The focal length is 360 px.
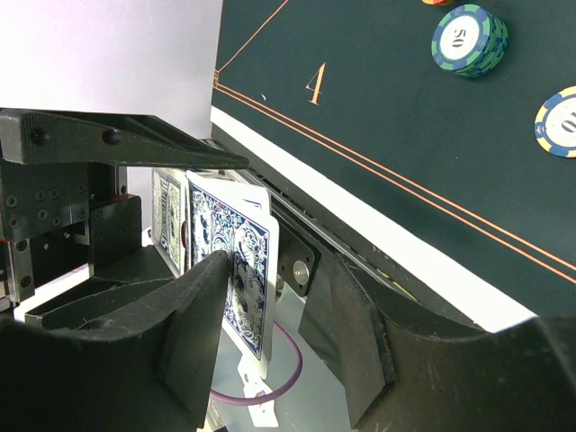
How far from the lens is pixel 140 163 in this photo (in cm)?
18.8

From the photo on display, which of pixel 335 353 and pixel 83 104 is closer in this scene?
pixel 335 353

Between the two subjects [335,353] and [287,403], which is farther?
[287,403]

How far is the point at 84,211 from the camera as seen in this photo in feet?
0.645

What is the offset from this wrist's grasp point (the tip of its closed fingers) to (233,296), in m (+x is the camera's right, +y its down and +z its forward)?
(-0.019, 0.016, 0.002)

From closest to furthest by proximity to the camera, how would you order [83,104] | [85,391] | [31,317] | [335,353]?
[85,391], [31,317], [335,353], [83,104]

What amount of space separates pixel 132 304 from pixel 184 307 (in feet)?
0.046

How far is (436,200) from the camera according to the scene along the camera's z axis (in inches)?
11.25

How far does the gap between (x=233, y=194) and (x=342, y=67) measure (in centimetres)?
26.7

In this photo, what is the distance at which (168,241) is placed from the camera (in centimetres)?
21.6

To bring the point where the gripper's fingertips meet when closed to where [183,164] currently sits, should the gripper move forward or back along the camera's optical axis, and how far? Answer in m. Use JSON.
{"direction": "forward", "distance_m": 0.050}

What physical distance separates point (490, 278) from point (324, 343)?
0.729 ft

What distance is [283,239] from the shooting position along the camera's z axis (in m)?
0.462

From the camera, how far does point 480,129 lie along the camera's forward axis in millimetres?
251

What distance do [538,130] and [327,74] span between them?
0.217 meters

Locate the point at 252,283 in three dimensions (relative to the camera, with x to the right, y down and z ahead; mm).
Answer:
(-13, 27, 138)

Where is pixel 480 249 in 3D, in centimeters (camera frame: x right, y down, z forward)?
(14.4, 2.6, 26.0)

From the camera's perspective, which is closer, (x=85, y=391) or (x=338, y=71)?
(x=85, y=391)

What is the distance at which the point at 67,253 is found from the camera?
0.198 meters

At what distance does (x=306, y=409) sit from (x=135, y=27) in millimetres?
607

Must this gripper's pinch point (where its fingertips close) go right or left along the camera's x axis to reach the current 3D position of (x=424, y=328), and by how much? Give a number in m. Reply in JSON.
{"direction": "right", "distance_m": 0.031}

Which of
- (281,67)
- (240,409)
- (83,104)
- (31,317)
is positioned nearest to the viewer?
(31,317)

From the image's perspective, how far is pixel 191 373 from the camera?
0.296 feet

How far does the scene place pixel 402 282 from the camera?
32.5cm

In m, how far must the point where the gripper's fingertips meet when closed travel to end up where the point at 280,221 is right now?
0.311

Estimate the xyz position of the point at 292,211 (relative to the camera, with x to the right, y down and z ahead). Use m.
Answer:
(0.008, -0.004, 0.461)

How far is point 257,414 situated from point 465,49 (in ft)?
1.936
